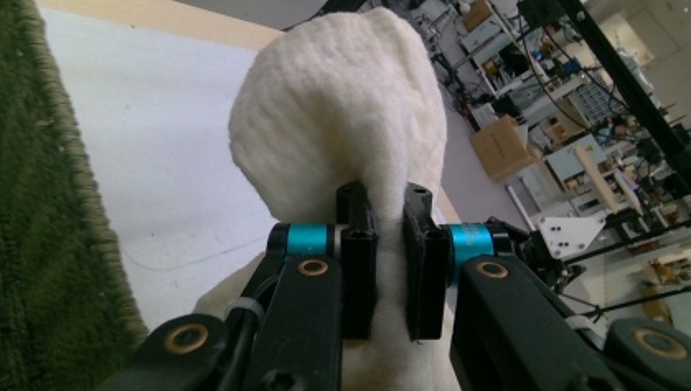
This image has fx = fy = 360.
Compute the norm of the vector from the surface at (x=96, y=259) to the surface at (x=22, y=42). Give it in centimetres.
About 9.6 cm, straight-line.

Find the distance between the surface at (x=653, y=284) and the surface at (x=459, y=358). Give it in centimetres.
Around 476.4 cm.

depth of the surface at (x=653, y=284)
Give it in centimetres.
358.4 cm.

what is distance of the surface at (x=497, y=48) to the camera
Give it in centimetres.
It's about 363.9 cm away.

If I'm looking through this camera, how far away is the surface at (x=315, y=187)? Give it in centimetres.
Depth: 10.1 cm.

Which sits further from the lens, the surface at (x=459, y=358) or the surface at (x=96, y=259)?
My answer is the surface at (x=96, y=259).

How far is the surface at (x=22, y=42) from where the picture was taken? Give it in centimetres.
It's roughly 14.3 cm from the lens.

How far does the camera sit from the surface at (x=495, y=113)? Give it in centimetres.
About 328.5 cm.

